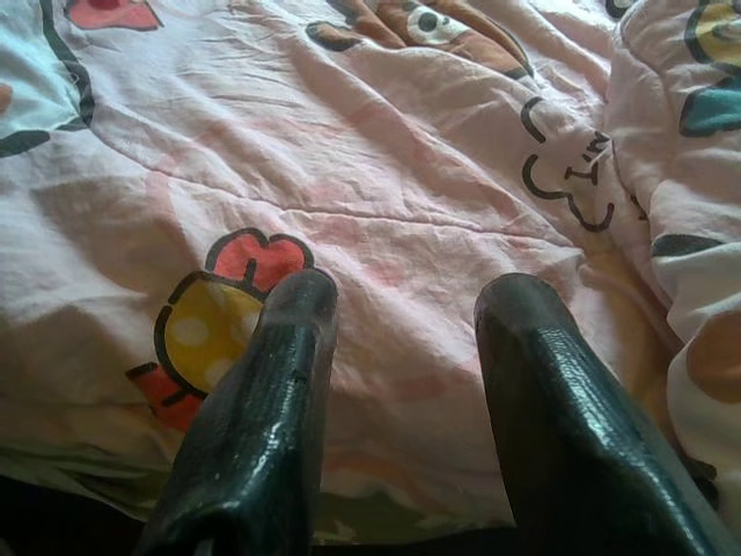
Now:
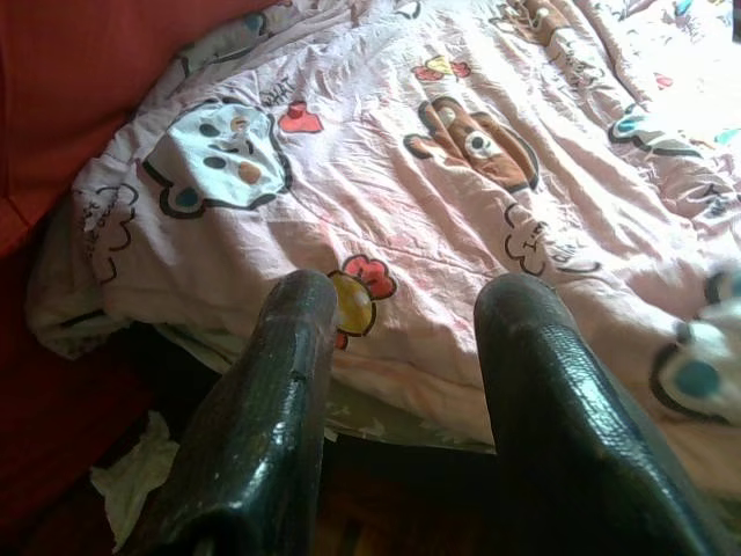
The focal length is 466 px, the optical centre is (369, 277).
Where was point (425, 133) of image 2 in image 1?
[340, 22]
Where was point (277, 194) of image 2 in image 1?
[55, 131]
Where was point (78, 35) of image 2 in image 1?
out of view
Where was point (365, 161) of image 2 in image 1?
[242, 66]
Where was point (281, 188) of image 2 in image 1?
[71, 121]
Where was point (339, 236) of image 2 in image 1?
[197, 199]
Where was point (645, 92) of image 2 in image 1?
out of view
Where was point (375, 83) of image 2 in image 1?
out of view
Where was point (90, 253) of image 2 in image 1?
out of view
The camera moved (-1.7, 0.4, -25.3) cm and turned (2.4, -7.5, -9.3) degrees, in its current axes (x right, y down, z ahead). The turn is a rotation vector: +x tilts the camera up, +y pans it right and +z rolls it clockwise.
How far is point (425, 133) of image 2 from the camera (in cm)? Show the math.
In image 1: (340, 22)
Lens distortion: small
Without the rotation = (340, 22) rotated by (-2.4, 7.5, 9.3) degrees = (440, 49)
Parallax in y = 49 - 133 = -84 px
Pixels from centre = 49 - 277 = -228 px
Depth = (focal length * move down - pixels from centre * move ahead) / parallax = (466 * 0.4 - (-228) * (-25.3)) / (-84) = (186.4 - 5768.4) / (-84) = -5582 / (-84) = 66.5 cm
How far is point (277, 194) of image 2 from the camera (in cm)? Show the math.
In image 1: (55, 131)
Lens distortion: small
Without the rotation = (55, 131) rotated by (-2.4, 7.5, 9.3) degrees = (163, 122)
Parallax in x = 163 - 277 = -114 px
Pixels from centre = 163 - 369 = -206 px
Depth = (focal length * move right - pixels from centre * move ahead) / parallax = (466 * (-1.7) - (-206) * (-25.3)) / (-114) = (-792.2 - 5211.8) / (-114) = -6004 / (-114) = 52.7 cm
